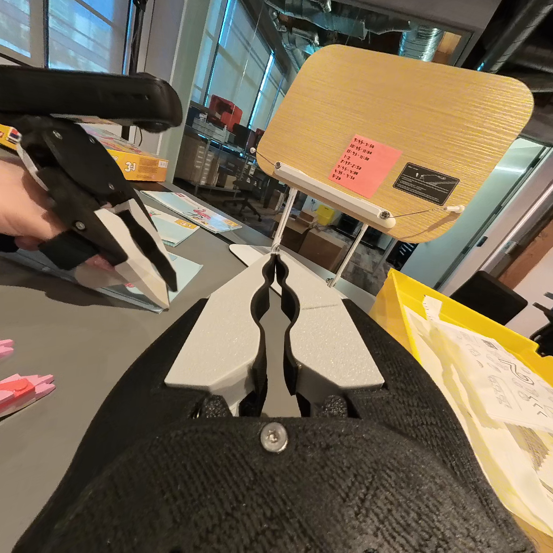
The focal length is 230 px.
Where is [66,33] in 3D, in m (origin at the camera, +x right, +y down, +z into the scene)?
(-2.001, -2.314, 2.213)

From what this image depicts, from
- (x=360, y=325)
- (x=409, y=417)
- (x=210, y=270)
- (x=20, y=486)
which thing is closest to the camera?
(x=409, y=417)

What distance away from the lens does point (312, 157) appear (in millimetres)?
383

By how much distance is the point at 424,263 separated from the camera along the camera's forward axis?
4025 millimetres

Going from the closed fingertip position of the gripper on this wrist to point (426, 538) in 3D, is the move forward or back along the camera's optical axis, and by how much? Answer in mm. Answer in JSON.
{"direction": "back", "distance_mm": 115}

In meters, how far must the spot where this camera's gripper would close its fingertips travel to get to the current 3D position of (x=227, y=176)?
4.58

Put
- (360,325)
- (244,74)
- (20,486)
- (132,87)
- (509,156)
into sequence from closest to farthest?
(360,325) → (20,486) → (132,87) → (509,156) → (244,74)

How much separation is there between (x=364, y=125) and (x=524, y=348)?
15.38 inches

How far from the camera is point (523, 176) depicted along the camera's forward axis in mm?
2994

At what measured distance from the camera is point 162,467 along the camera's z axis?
1.80 inches

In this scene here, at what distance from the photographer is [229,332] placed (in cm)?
8.1

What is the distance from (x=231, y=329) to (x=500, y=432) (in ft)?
0.66

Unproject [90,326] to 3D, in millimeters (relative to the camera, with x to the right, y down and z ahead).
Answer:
(-148, 40, 184)

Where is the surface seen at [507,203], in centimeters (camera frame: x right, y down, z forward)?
(301.8, -95.0, 302.9)

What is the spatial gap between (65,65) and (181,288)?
355.2 centimetres

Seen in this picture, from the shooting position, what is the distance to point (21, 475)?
0.11 m

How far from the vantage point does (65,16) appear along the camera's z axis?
7.065 feet

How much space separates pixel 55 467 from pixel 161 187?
62.5 centimetres

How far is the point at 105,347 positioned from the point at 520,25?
3.34 metres

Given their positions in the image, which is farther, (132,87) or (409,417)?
(132,87)

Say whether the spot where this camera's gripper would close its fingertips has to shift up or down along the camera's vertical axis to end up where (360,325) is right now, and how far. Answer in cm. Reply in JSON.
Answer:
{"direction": "down", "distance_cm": 3.1}

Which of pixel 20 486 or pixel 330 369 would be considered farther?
pixel 20 486

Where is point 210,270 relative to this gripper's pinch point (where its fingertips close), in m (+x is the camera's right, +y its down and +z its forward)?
(-0.096, 0.005, 0.182)

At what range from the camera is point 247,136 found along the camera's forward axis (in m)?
4.28

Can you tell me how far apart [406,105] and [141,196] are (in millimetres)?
502

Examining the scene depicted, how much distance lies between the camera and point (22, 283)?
0.19 metres

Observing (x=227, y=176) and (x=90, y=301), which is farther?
(x=227, y=176)
